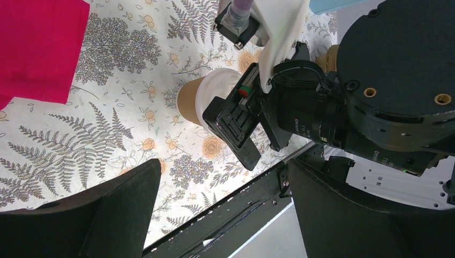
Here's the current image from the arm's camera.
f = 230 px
How far is the red cloth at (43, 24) in front of your fingers, counting only the direction they point, in millimeters? Say it as you would aloud.
=> One hundred fifty-eight millimetres
Looking at the image, does the red cloth sit to the right of the end effector?
=> No
